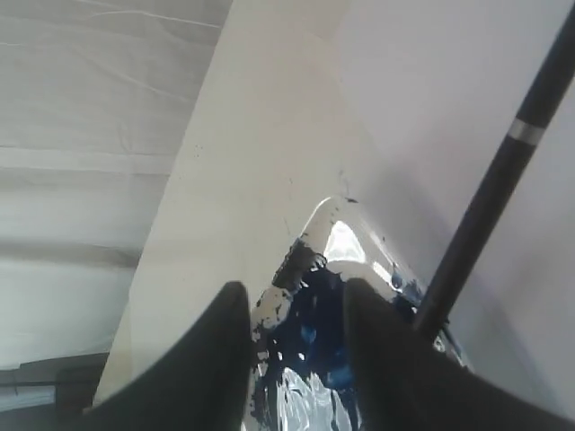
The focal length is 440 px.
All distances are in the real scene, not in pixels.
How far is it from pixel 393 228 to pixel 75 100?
0.654m

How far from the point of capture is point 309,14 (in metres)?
0.347

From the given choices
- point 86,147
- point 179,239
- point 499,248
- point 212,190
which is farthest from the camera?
point 86,147

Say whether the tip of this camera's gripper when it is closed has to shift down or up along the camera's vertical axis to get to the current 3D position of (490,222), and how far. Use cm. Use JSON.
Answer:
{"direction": "up", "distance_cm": 2.5}

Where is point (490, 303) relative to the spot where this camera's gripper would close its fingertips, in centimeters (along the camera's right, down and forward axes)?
(8.3, 1.1, 6.6)

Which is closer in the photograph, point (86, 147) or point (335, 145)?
point (335, 145)

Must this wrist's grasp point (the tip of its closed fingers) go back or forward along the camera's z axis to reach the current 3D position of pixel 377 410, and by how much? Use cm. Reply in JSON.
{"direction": "back", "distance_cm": 3.8}

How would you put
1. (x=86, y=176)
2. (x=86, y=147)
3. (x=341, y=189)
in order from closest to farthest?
(x=341, y=189) → (x=86, y=147) → (x=86, y=176)

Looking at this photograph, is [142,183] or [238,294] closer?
[238,294]

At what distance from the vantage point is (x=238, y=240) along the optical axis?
46.1 cm

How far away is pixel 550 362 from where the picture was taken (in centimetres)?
16.2

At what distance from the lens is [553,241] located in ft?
0.537

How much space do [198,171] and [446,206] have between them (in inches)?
17.90

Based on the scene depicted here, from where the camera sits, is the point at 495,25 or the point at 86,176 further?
the point at 86,176

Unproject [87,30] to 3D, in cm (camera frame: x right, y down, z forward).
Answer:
(-27.8, -23.2, 62.4)

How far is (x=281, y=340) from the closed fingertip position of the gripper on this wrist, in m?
0.230

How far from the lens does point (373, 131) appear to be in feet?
0.868

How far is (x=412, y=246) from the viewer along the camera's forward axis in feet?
0.751

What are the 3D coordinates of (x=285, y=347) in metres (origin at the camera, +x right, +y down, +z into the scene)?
(-0.001, 0.113, 0.333)

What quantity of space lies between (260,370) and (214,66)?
0.383 meters

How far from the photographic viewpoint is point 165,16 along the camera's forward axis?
2.059ft

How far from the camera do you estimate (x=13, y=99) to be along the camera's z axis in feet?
2.308

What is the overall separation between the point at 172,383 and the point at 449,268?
4.66 inches

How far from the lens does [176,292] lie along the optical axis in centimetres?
69.5

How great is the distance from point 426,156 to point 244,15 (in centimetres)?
33.1

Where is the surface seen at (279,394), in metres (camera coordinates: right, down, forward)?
(-0.005, 0.149, 0.335)

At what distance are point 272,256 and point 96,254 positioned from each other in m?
0.986
